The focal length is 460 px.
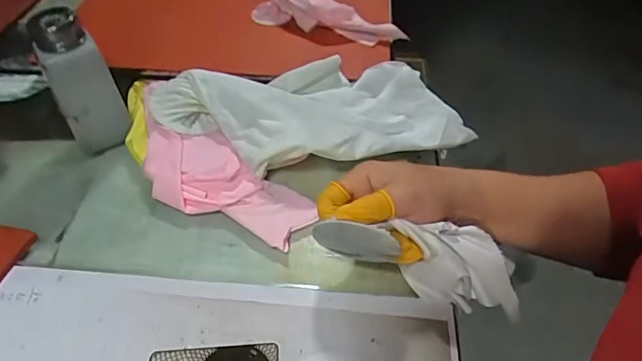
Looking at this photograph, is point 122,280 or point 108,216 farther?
point 108,216

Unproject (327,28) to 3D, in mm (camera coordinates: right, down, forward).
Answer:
(8, -178, 545)

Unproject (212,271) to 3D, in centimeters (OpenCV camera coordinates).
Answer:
(-8.6, 7.2, 36.8)

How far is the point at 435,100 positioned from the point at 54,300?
0.386 m

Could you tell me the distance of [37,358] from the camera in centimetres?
31.6

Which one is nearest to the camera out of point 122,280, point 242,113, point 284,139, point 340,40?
point 122,280

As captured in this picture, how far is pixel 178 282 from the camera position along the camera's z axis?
0.355 m

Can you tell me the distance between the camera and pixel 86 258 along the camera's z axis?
376mm

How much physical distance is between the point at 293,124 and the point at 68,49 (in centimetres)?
20.0

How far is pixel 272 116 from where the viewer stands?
423 mm

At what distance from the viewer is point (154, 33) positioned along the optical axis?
61.5 cm

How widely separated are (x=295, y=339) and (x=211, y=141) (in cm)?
21.2

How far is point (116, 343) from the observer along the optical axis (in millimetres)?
321

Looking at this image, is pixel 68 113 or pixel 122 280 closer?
pixel 122 280

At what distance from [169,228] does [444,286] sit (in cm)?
23.1

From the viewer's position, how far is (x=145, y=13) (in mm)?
593

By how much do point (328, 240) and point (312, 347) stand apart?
7.4 centimetres

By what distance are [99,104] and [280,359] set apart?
286 millimetres

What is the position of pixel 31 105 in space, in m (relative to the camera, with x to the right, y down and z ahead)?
(-0.339, -0.088, 0.544)

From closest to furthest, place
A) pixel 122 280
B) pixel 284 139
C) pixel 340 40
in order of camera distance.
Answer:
1. pixel 122 280
2. pixel 284 139
3. pixel 340 40

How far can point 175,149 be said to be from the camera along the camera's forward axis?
16.90 inches

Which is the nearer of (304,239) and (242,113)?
(304,239)

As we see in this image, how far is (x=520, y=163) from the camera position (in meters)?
1.746
